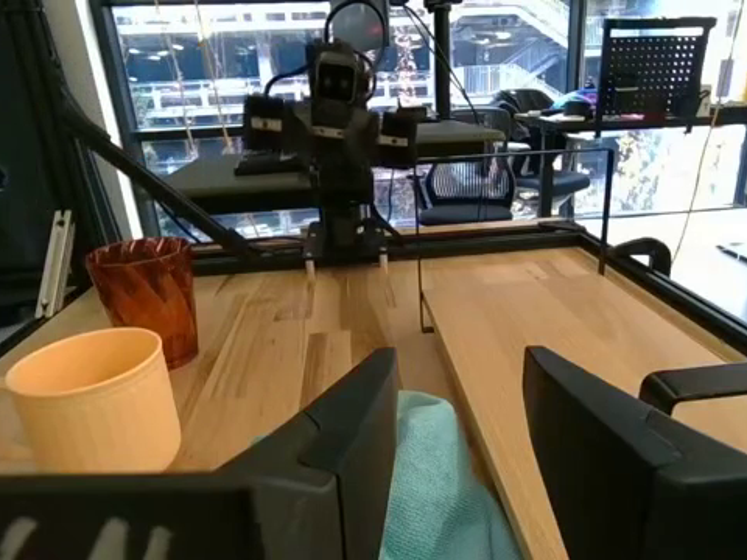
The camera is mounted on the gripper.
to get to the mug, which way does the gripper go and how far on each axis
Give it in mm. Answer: Left: 199 mm, down: 112 mm, forward: 147 mm
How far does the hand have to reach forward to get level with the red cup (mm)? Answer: Approx. 314 mm
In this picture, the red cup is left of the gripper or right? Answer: Left
